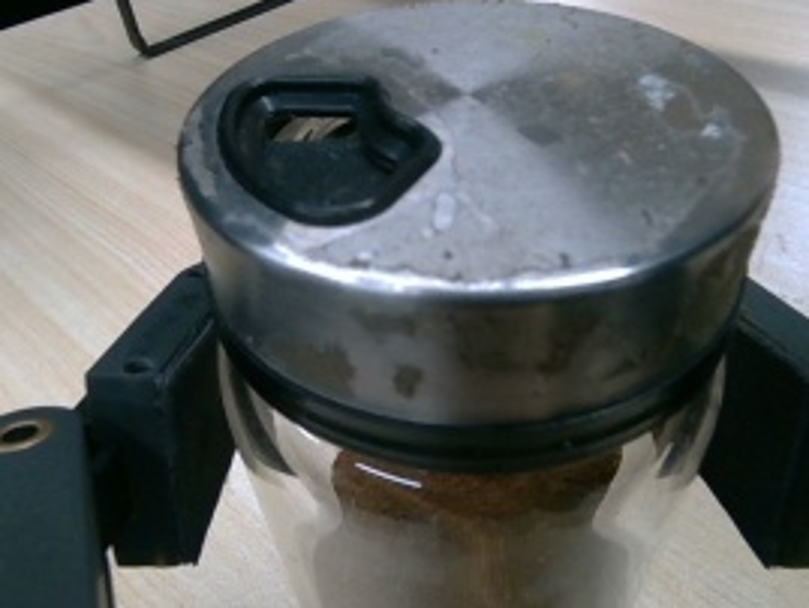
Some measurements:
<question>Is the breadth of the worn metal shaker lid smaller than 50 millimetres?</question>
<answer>yes</answer>
